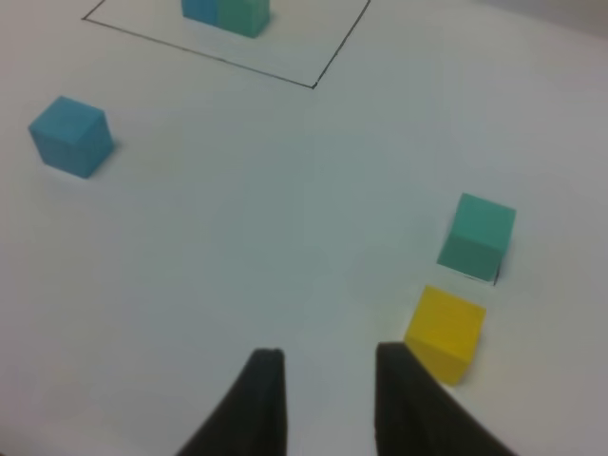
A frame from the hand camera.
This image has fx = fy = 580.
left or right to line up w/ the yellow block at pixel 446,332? Right.
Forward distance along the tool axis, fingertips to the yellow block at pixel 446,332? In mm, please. Approximately 205 millimeters.
